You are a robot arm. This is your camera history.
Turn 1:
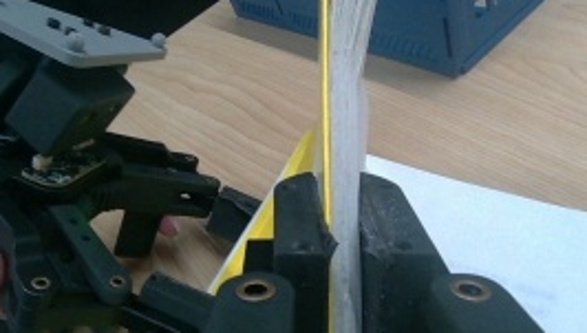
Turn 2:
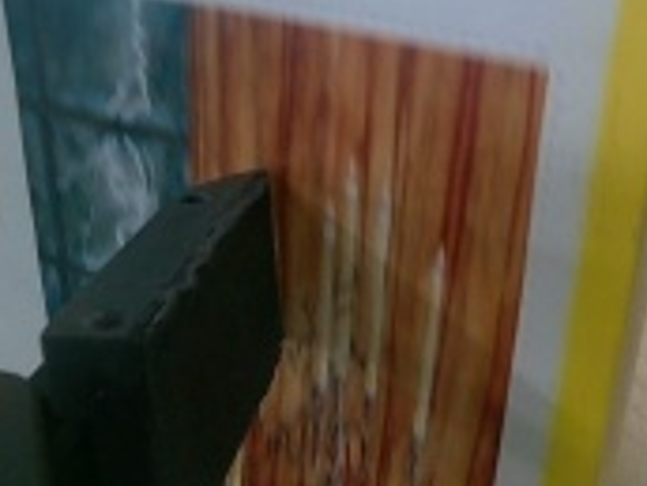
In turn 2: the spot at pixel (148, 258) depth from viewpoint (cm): 8
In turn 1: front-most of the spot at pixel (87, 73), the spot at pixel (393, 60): spot at pixel (87, 73)
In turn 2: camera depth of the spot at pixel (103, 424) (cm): 7
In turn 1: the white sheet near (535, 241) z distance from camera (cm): 19
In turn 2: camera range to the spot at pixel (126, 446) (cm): 7
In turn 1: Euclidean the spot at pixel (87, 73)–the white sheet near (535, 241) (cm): 19
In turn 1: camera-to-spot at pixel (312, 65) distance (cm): 35
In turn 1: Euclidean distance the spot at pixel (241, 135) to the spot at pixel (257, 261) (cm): 24
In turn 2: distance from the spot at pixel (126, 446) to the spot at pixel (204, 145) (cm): 6
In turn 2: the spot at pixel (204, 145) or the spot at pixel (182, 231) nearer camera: spot at pixel (182, 231)
